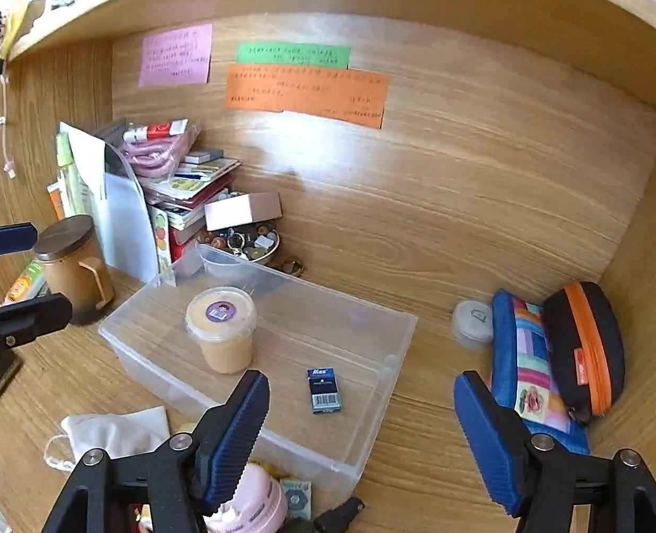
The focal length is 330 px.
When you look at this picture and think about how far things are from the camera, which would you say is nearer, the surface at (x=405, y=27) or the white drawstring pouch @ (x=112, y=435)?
the white drawstring pouch @ (x=112, y=435)
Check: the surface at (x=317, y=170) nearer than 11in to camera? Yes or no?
no
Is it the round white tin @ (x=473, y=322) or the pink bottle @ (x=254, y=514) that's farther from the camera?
the round white tin
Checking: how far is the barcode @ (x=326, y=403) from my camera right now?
about 27.6cm
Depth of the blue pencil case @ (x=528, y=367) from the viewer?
about 25.7cm
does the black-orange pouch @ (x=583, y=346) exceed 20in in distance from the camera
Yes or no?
no
